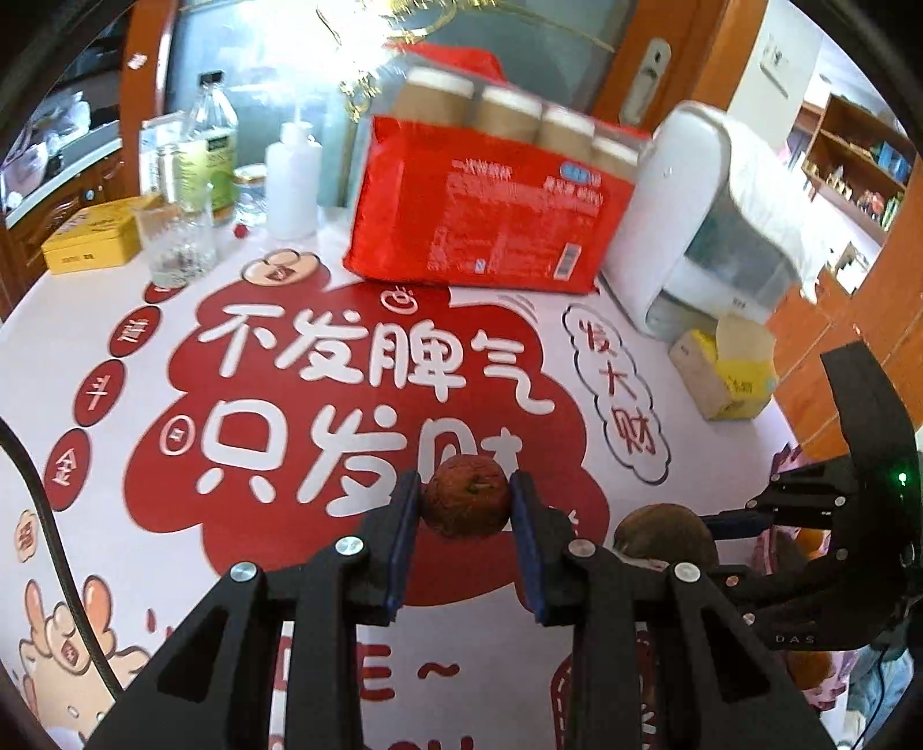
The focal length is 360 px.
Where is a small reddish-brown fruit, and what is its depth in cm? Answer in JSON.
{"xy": [466, 503], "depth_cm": 10.5}
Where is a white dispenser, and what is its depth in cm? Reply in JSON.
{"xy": [716, 214], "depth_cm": 25.6}
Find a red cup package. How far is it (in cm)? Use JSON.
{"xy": [491, 214], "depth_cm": 28.3}
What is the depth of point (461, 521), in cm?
10.5
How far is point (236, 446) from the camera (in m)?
0.183
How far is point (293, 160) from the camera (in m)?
0.268
